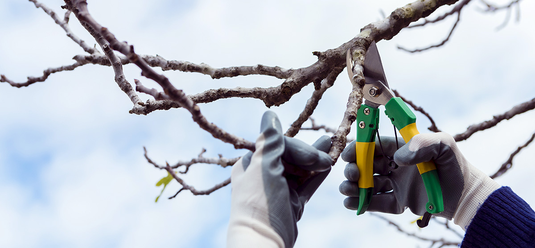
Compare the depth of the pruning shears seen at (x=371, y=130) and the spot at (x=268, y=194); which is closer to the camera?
spot at (x=268, y=194)
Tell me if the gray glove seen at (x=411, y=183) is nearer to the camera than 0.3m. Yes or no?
no
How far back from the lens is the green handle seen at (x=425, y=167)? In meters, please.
0.498
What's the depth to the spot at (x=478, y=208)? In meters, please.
0.512
